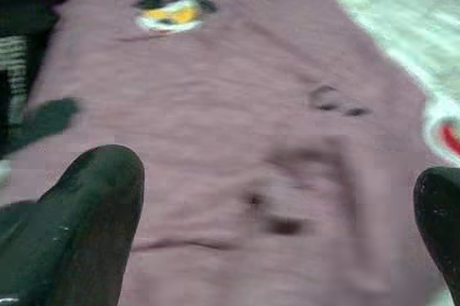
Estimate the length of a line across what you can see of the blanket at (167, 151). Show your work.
Real size ~ 35.7 cm
Endpoints: (18, 151), (431, 151)
Size in the image = 431 - 18 = 413 px
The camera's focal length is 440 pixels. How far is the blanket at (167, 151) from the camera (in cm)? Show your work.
Distance from the camera = focal length * real size / size in the image = 440 * 35.7 / 413 = 38.0 cm
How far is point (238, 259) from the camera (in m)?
0.228
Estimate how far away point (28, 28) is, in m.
0.922
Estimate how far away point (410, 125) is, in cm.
39.5
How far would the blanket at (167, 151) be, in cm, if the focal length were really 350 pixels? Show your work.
Distance from the camera = focal length * real size / size in the image = 350 * 35.7 / 413 = 30.3 cm
